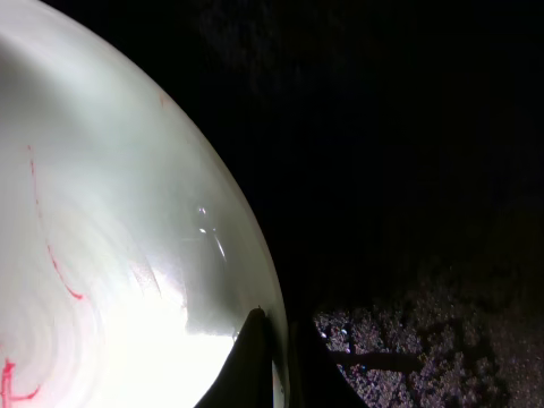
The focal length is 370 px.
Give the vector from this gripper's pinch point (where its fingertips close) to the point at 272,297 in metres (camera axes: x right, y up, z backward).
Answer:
(0.001, 0.010, 0.000)

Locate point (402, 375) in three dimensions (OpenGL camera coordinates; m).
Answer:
(0.037, -0.049, -0.104)

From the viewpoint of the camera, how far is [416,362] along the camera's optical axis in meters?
0.103

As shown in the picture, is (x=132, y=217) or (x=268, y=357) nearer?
(x=268, y=357)

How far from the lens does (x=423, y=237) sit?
9.6cm

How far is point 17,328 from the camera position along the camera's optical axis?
4.33 inches

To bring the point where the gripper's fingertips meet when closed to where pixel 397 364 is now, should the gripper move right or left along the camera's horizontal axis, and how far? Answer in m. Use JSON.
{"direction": "right", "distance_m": 0.036}

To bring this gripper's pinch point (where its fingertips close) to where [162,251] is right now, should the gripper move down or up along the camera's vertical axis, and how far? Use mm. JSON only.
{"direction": "up", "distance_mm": 21}

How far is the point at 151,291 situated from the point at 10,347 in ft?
0.165

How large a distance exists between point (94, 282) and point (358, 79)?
9.1cm

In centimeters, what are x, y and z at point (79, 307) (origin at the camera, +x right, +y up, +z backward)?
(-5.7, -3.1, -10.8)

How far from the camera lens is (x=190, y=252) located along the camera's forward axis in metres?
0.100

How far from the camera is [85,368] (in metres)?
0.110

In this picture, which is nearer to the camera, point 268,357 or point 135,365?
point 268,357

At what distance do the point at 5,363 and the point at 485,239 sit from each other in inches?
5.69

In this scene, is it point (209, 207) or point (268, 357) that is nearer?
point (268, 357)

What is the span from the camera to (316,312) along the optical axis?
102 millimetres

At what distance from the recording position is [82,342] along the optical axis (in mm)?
109

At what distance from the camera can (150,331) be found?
10.6 centimetres

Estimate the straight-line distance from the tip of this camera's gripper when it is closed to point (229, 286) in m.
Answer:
0.017

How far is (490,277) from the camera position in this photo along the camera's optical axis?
97mm

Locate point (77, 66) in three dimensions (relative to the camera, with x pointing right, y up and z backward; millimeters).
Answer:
(-49, 35, -91)

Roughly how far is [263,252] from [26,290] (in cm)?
7.3

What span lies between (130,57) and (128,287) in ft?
0.205

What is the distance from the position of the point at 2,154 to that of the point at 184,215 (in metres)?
0.053
